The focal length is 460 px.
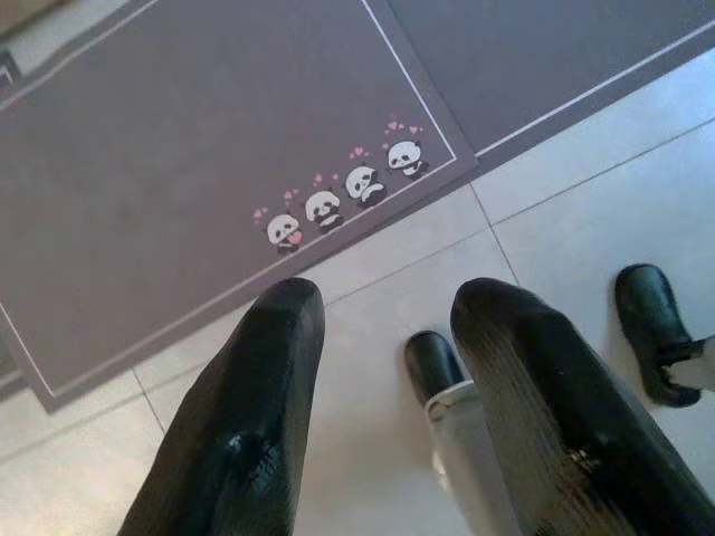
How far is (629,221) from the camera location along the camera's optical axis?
0.589 m

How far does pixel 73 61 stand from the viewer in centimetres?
60.2

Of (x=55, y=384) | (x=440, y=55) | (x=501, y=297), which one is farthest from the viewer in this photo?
(x=55, y=384)

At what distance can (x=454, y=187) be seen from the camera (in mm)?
594

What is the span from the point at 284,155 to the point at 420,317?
0.281m

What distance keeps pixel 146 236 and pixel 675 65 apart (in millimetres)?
727

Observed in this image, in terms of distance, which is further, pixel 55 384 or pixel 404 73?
pixel 55 384

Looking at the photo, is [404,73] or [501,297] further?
[404,73]

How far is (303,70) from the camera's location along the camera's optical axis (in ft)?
1.901

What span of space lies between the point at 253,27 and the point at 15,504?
78.6 centimetres

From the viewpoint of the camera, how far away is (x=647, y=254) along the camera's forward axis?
1.933 feet

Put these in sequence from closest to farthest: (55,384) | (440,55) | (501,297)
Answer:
(501,297)
(440,55)
(55,384)

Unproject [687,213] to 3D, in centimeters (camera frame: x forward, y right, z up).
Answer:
(58.5, 42.6, 6.8)

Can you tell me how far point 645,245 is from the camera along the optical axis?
0.589 meters

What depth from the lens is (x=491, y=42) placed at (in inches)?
22.47

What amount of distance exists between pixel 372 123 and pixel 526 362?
0.554 m

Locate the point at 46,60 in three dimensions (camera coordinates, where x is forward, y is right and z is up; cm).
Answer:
(60.6, -42.4, 27.7)

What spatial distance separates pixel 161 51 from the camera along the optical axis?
590 mm

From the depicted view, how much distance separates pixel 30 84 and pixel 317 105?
0.396 meters

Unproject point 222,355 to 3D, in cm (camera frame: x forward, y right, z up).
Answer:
(6.8, -2.1, -1.3)

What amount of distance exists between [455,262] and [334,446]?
30.4 cm

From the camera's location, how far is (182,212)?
0.607 meters

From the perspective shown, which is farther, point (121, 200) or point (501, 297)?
point (121, 200)
